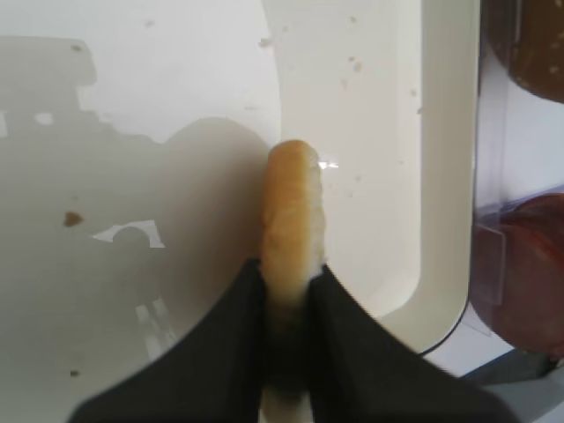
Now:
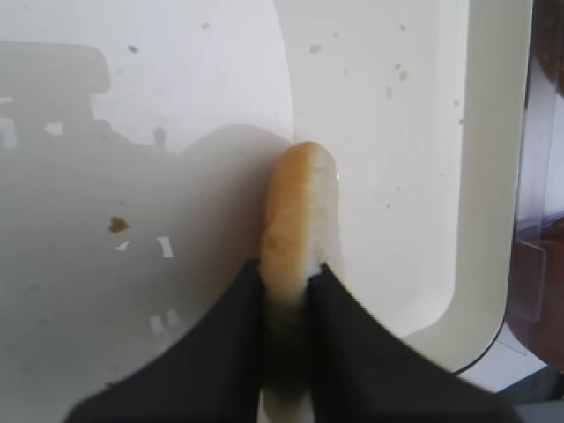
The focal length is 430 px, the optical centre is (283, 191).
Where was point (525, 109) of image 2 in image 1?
[478, 96]
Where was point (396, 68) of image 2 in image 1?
[349, 60]
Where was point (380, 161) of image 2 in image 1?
[338, 152]
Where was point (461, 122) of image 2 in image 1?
[419, 111]
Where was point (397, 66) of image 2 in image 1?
[351, 58]
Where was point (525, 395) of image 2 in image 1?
[499, 375]
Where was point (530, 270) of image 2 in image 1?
[491, 254]
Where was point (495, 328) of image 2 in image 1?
[459, 310]
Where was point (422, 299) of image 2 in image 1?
[388, 285]
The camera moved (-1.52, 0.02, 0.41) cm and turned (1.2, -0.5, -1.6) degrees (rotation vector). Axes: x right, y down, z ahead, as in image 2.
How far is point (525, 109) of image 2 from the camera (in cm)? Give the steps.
Same point in image 1: (478, 96)
Lens distortion: small
With the camera's turn undone = (478, 96) rotated by (-1.2, 0.5, 1.6) degrees = (484, 111)
Parallax in x = 484 - 525 = -41 px
Pixels from centre = 484 - 283 = 201 px
Depth = (focal length * move right - pixels from centre * move ahead) / parallax = (430 * (-1.52) - 201 * 0.41) / (-41) = (-653.6 - 82.41) / (-41) = -736.01 / (-41) = 18.0 cm
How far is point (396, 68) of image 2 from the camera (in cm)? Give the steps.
Same point in image 1: (349, 60)
Lens distortion: small
With the camera's turn undone = (349, 60) rotated by (-1.2, 0.5, 1.6) degrees = (356, 72)
Parallax in x = 356 - 396 = -40 px
Pixels from centre = 356 - 283 = 73 px
Depth = (focal length * move right - pixels from centre * move ahead) / parallax = (430 * (-1.52) - 73 * 0.41) / (-40) = (-653.6 - 29.93) / (-40) = -683.53 / (-40) = 17.1 cm
